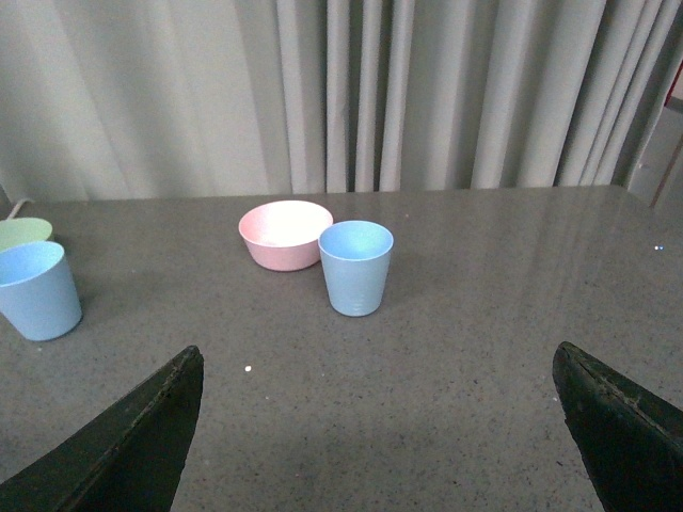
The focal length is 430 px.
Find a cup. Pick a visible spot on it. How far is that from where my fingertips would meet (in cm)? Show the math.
Where the fingertips would meet: pixel (375, 356), depth ≈ 10.0 cm
Cup: pixel (354, 245), depth ≈ 46.9 cm
Forward = object depth - fingertip depth = 46.9 - 10.0 = 36.9 cm
Right of the fingertips ≈ 0.6 cm
Down from the fingertips ≈ -3.9 cm
Total distance = √(forward² + right² + down²) = √(36.9² + 0.6² + (-3.9)²) = 37.1 cm
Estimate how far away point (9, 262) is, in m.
0.430
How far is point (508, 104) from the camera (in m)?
0.642
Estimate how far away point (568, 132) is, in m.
0.683
